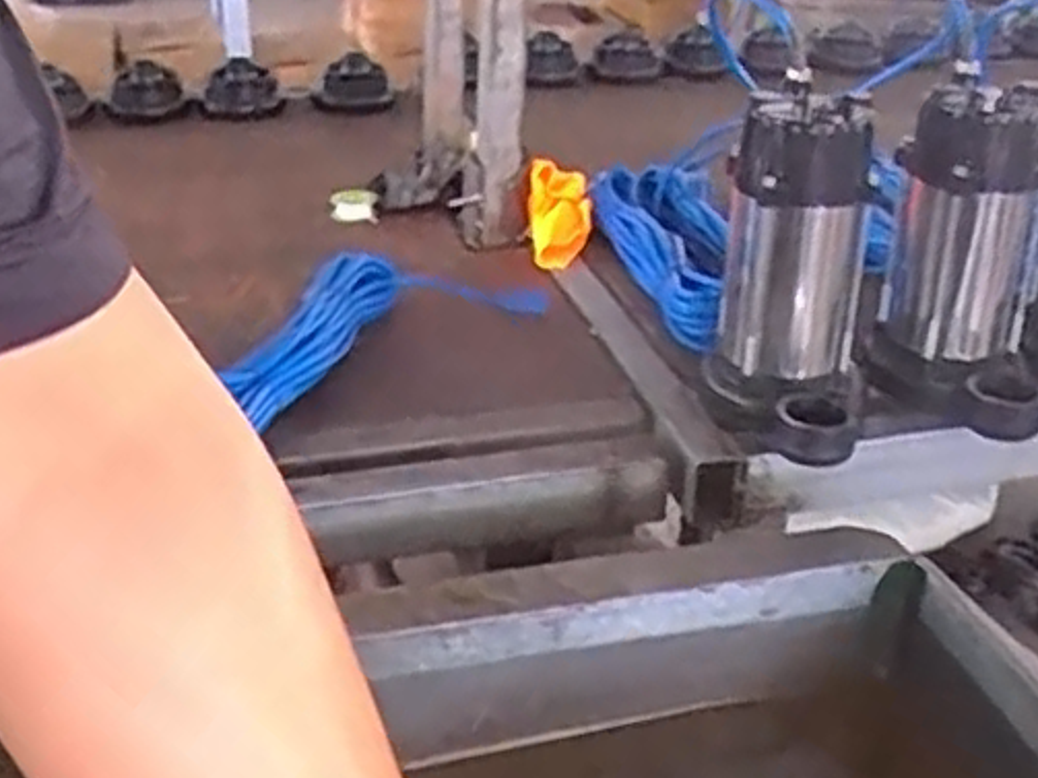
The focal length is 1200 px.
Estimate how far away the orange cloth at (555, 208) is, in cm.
124.6
